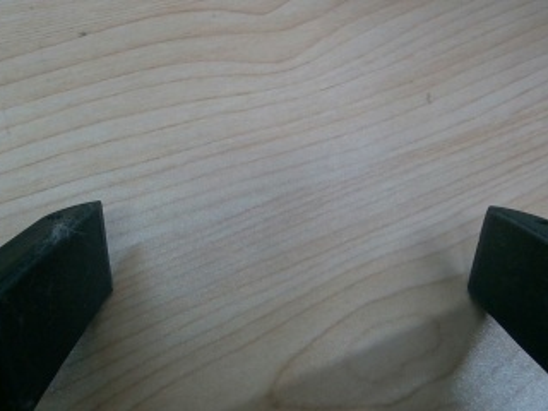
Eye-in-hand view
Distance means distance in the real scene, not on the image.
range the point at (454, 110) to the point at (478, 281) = 6 centimeters
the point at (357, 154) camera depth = 12 centimeters
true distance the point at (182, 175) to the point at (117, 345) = 5 centimeters
